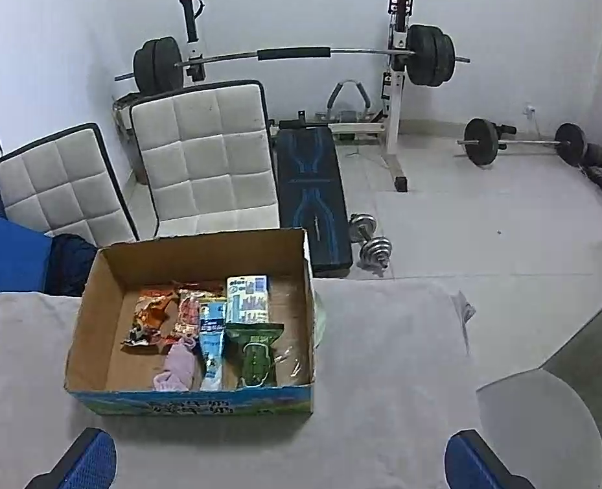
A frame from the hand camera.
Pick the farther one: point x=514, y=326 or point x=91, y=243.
Point x=514, y=326

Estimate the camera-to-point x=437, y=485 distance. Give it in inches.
16.4 inches

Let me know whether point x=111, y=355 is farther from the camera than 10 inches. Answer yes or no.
Yes

